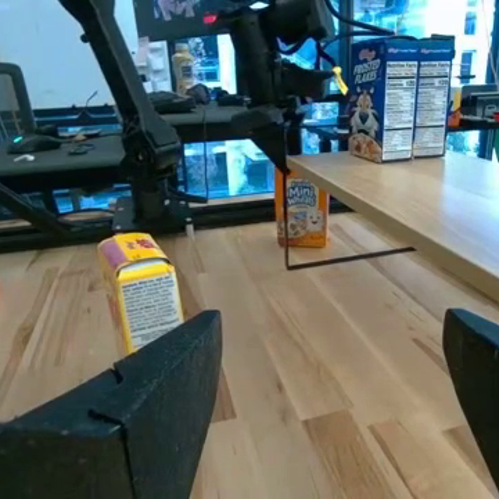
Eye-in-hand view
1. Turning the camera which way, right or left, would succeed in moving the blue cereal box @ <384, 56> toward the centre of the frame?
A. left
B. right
B.
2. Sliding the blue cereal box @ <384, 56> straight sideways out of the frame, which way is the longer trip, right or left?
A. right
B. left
B.
